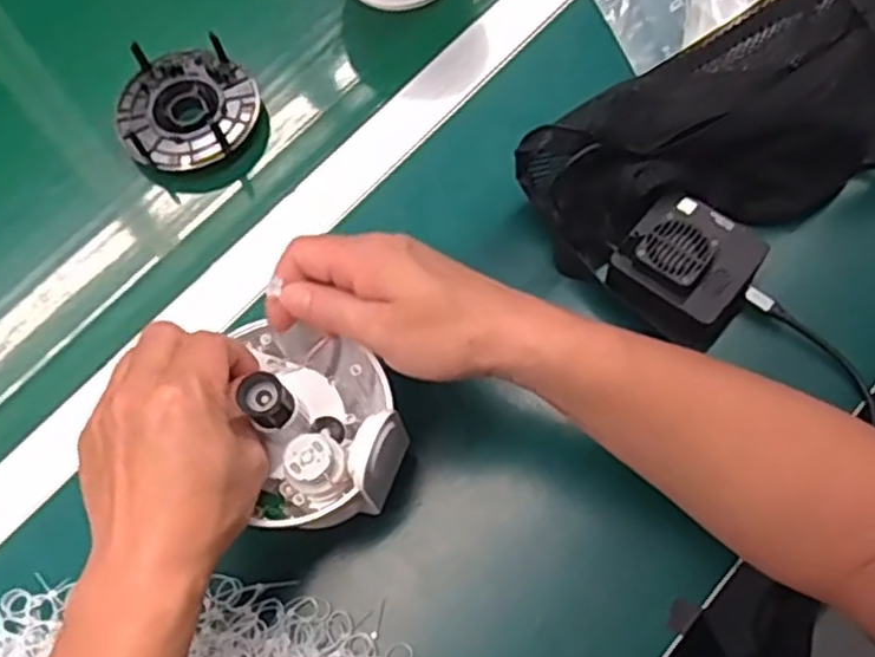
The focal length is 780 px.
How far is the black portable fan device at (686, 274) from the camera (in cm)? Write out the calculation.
Edges: (730, 219), (646, 325)
True size ≈ 8.6 cm
Apparent size = √((730 - 646)² + (325 - 219)²) = 135 px
Depth = focal length × true size / apparent size = 780 × 8.6 / 135 = 49.7 cm
